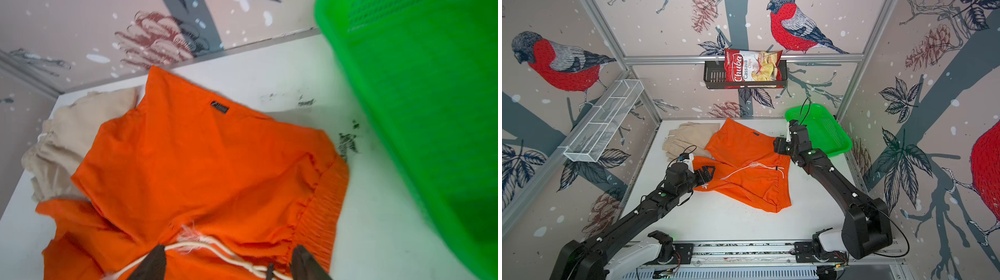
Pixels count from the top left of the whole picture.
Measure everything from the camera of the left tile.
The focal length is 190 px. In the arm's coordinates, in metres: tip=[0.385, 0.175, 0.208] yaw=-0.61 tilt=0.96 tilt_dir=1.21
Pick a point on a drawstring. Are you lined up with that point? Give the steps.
Drawstring: pixel (193, 238)
Where the gripper would land if lowered straight down: (274, 248)
Offset right in the image ≈ -0.113 m
Offset up in the image ≈ 0.011 m
Image right, in the arm's axes = (cos(yaw), sin(yaw)) = (cos(-0.61), sin(-0.61)) = (0.820, -0.573)
Image up, in the arm's axes = (-sin(yaw), cos(yaw)) = (0.573, 0.820)
Move = offset right × image right + offset up × image up = -0.113 × (0.820, -0.573) + 0.011 × (0.573, 0.820) = (-0.086, 0.074) m
Target = tip + move = (0.385, 0.175) + (-0.086, 0.074) = (0.299, 0.249) m
Distance to move = √((-0.086)² + 0.074²) = 0.113 m
Lined up (within 0.02 m)? 0.113 ≥ 0.02, so no
